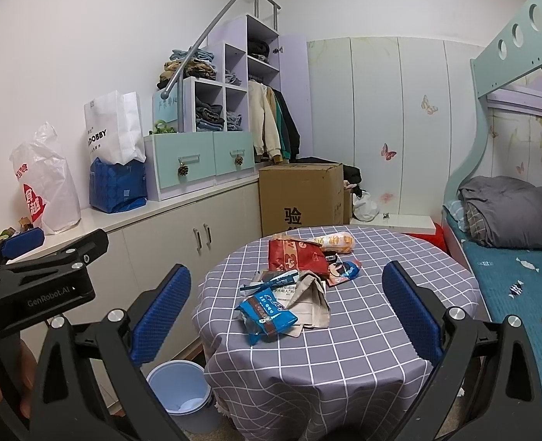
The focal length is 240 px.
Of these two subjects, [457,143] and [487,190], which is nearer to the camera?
[487,190]

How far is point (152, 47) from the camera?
1.044 m

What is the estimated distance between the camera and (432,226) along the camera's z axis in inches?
55.98

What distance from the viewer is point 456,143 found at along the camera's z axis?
4.430ft

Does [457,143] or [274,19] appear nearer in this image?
[457,143]

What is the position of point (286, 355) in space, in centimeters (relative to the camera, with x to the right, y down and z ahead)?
(1.8, 18.9, 29.6)

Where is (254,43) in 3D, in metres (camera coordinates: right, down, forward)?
(-0.154, -1.402, 1.530)

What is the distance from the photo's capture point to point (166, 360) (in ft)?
2.998

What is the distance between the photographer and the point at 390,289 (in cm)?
10.1

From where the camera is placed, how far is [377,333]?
1.011 ft

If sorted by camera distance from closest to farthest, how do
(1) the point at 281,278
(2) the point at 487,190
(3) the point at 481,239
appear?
(1) the point at 281,278
(3) the point at 481,239
(2) the point at 487,190

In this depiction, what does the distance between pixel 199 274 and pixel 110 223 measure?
516 millimetres

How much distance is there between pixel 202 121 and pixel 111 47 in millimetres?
741

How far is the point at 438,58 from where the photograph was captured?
1.182m

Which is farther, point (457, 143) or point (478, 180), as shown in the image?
point (457, 143)

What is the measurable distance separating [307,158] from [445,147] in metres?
1.137

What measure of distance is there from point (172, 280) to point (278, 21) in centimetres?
245.6

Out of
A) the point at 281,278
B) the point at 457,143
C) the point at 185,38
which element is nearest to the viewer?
the point at 281,278

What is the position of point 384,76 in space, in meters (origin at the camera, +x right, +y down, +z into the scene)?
(0.878, -1.106, 1.464)

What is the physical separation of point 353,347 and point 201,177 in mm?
1085

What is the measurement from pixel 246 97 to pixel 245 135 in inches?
11.07

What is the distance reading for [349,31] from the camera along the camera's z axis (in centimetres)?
144.6

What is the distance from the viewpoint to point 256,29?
1.455 metres
